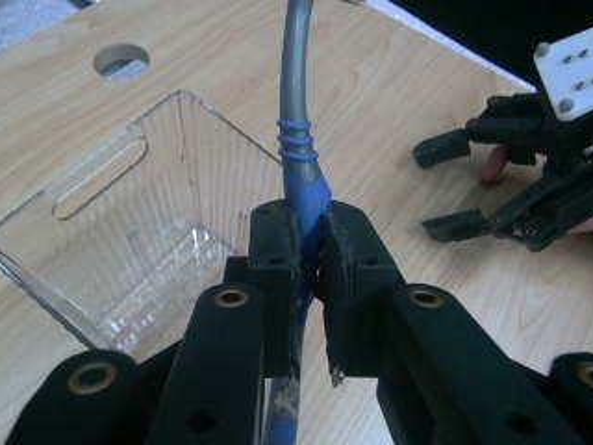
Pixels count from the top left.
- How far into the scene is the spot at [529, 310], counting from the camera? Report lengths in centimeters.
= 29.0
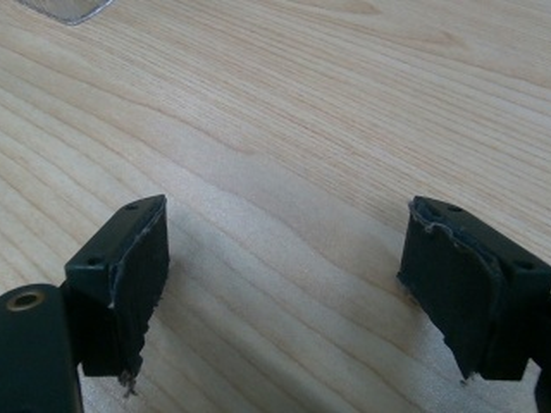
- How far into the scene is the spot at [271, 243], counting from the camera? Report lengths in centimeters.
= 10.9
